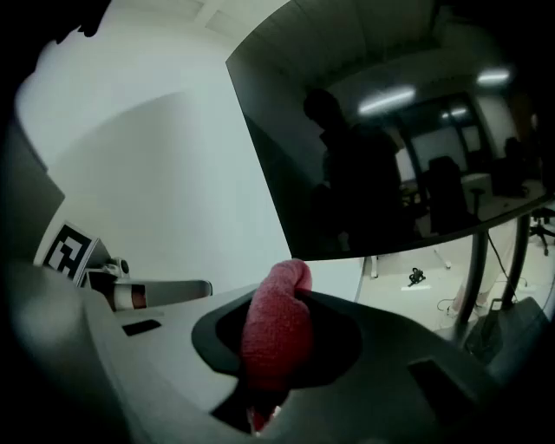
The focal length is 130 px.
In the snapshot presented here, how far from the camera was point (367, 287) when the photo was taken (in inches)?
49.44

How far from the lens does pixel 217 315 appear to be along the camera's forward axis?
6.3cm

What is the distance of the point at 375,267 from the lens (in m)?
1.398

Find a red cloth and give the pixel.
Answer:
(278, 334)
